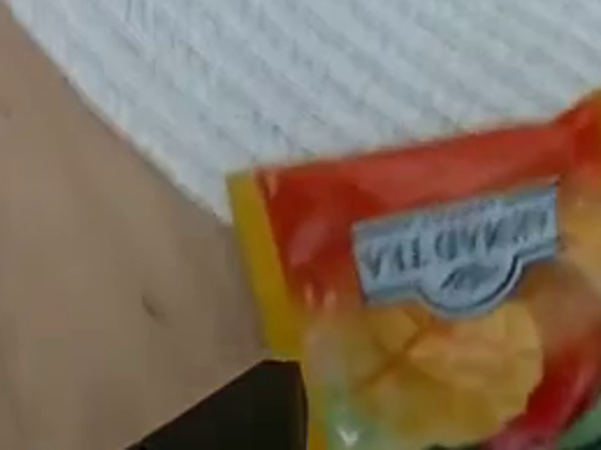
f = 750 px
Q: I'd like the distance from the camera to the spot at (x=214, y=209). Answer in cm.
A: approximately 11.9 cm
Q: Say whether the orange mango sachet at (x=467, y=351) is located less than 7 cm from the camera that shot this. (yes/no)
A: no
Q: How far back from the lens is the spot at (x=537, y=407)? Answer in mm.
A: approximately 110 mm
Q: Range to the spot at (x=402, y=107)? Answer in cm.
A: approximately 12.0 cm
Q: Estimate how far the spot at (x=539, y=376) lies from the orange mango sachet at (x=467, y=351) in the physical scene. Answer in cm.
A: approximately 1.2 cm
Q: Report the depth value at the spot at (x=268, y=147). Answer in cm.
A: approximately 12.0 cm
